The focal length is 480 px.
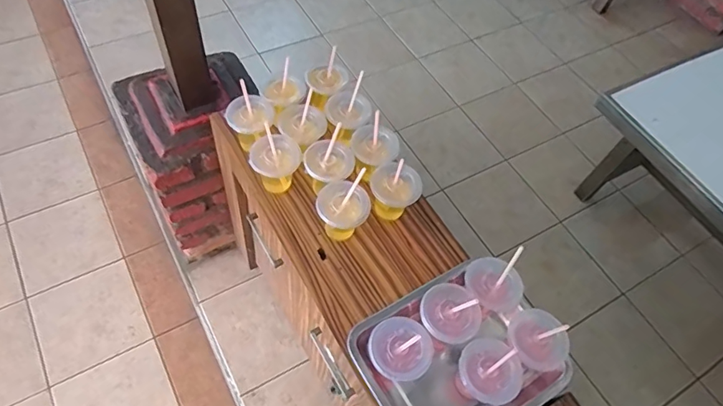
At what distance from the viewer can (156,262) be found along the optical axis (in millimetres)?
1531

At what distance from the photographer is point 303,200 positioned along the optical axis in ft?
3.04

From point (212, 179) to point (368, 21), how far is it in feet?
3.95

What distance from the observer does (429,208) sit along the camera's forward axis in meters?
0.94

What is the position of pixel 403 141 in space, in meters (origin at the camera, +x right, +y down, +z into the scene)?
(0.153, -0.227, 1.769)

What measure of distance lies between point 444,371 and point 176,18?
2.773 ft

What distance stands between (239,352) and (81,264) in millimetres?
618

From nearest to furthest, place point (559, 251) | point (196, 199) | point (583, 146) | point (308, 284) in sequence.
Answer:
point (308, 284) < point (196, 199) < point (559, 251) < point (583, 146)

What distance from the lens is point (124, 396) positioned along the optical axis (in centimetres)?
130.6

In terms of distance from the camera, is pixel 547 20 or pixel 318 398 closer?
pixel 318 398

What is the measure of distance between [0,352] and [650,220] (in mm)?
2088

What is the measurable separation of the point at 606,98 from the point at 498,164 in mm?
451

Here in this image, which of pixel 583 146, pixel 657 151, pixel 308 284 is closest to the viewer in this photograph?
pixel 308 284

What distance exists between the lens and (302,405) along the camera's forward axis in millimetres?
1282

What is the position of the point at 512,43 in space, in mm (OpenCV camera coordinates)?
(655, -694, 2117)

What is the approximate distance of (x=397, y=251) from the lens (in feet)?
2.92

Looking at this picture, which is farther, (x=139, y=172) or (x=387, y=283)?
(x=139, y=172)

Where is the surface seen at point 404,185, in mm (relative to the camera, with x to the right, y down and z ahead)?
(77, -32, 865)

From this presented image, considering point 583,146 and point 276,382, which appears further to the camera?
point 583,146

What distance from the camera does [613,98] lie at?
140.7 centimetres

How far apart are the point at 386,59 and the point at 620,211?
1.06m

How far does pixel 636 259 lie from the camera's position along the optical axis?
63.62 inches

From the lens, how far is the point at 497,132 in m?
1.86
